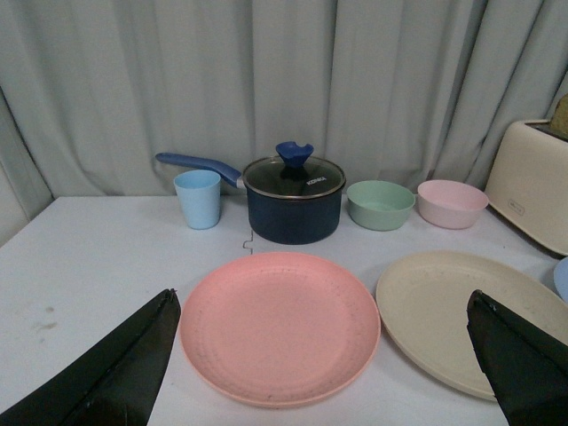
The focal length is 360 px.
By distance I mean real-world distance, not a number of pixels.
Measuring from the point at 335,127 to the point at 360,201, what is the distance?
0.149 m

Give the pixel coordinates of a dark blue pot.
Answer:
[293, 217]

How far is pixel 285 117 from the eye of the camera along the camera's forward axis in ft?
1.981

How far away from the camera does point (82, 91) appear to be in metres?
0.574

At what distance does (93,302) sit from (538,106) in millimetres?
774

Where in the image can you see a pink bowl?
(452, 202)

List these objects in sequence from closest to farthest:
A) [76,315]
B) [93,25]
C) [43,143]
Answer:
[76,315] → [93,25] → [43,143]

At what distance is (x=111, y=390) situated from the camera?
6.9 centimetres

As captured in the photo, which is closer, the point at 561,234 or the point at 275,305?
the point at 275,305

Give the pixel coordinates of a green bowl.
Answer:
[380,204]

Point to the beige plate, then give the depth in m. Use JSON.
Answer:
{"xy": [435, 311], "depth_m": 0.434}

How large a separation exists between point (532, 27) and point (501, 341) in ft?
2.174

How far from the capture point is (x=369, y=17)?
0.517 meters

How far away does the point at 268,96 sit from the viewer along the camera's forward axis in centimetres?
58.0

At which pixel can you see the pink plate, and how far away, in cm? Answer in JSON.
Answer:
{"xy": [280, 327], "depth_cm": 42.1}

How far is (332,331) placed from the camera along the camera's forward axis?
0.416m

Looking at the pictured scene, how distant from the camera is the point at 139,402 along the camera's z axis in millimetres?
81

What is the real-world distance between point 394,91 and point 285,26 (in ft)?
0.696

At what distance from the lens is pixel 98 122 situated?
0.601 m

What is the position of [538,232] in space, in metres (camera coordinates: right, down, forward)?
(0.404, 0.024, 0.556)

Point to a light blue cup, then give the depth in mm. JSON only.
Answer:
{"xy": [197, 199], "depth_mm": 566}

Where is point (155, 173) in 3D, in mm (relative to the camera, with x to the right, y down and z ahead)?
(-240, -83, 662)
